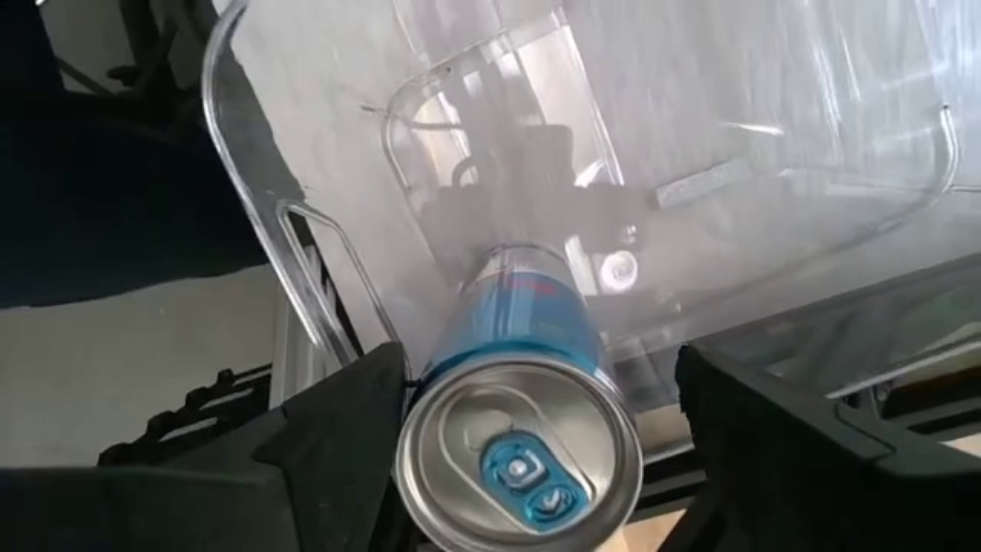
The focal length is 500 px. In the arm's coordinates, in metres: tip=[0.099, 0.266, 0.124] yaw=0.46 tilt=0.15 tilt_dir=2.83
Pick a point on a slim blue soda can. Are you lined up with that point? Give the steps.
Slim blue soda can: pixel (521, 451)
Going straight down, the gripper lands at: (546, 360)
Offset right in the image ≈ -0.005 m
Offset up in the image ≈ -0.017 m
Image right, in the arm's axes = (cos(yaw), sin(yaw)) = (cos(0.46), sin(0.46)) = (0.896, 0.444)
Image up, in the arm's axes = (-sin(yaw), cos(yaw)) = (-0.444, 0.896)
Move = offset right × image right + offset up × image up = -0.005 × (0.896, 0.444) + (-0.017) × (-0.444, 0.896) = (0.003, -0.017) m
Target = tip + move = (0.099, 0.266) + (0.003, -0.017) = (0.102, 0.249) m
Length of the move = √(0.003² + (-0.017)²) = 0.017 m
Lined up (within 0.02 m)? 0.017 < 0.02, so yes
